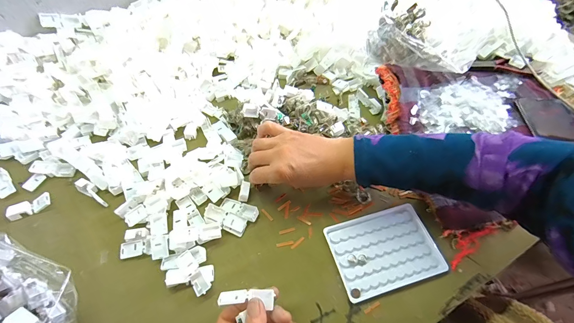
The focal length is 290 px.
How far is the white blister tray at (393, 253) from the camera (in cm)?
36.9
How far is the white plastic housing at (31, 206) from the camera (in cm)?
39.8
